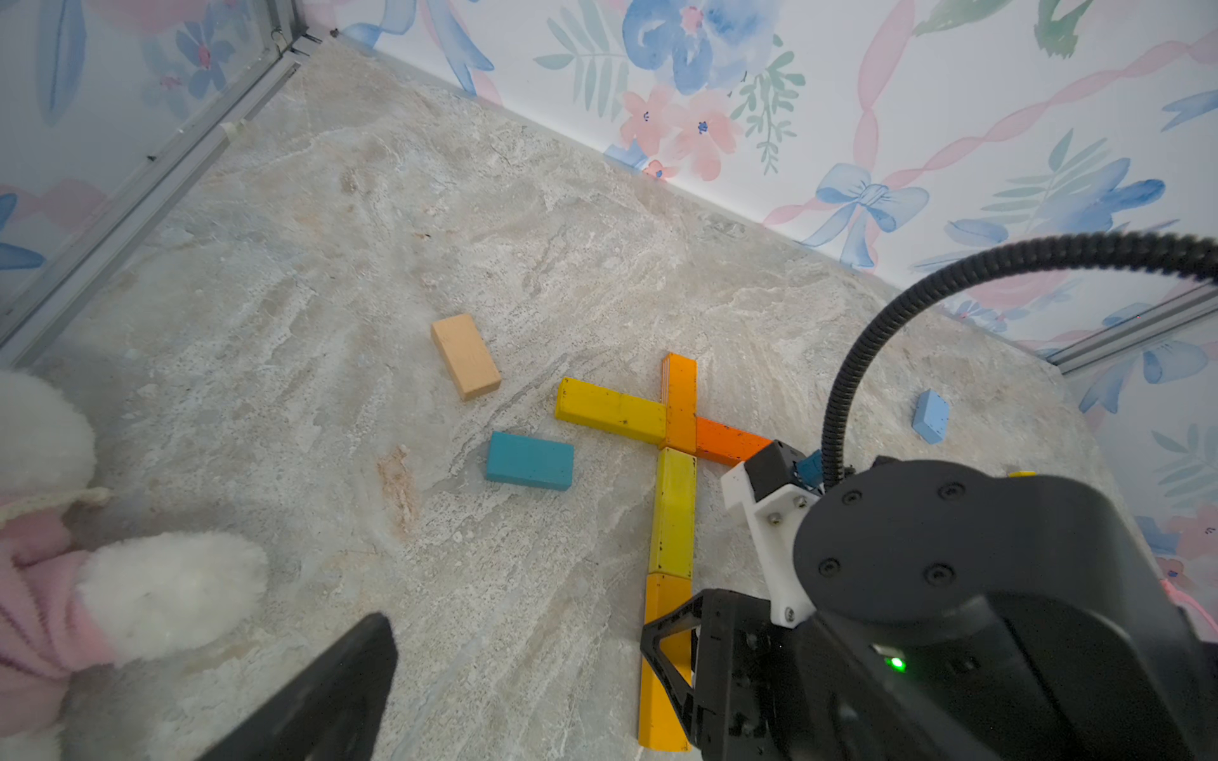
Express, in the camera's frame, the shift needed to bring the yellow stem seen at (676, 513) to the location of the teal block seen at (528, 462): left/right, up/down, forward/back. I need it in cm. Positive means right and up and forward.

(-10.5, 3.9, -2.4)

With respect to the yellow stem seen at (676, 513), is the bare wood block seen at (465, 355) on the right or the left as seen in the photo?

left

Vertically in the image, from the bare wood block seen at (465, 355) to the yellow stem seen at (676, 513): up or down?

down

